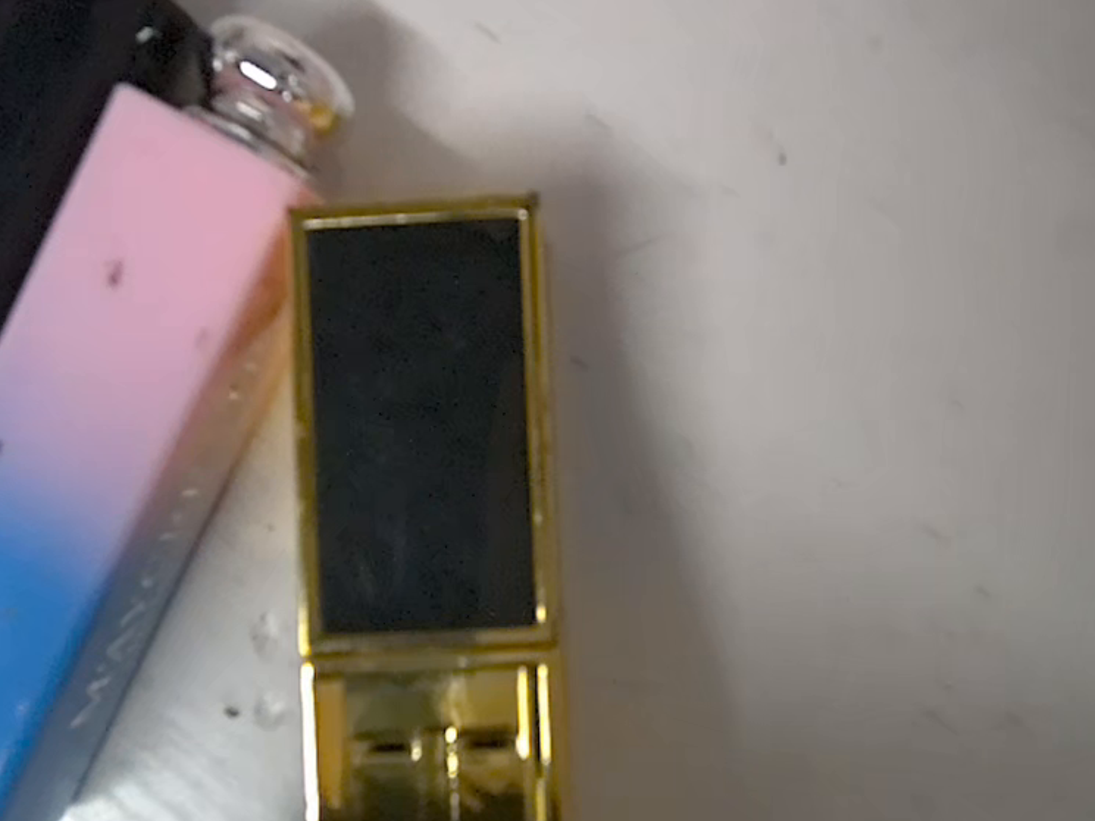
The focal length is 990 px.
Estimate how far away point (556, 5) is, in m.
0.11
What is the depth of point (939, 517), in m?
0.11
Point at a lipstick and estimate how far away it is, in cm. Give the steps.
Pixel: (432, 666)
Edges: (303, 655), (557, 648)
Size in the image = √((557 - 303)² + (655 - 648)²) = 254 px
True size ≈ 2.2 cm
Depth = focal length × true size / size in the image = 990 × 2.2 / 254 = 8.6 cm
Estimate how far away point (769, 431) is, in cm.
10.8
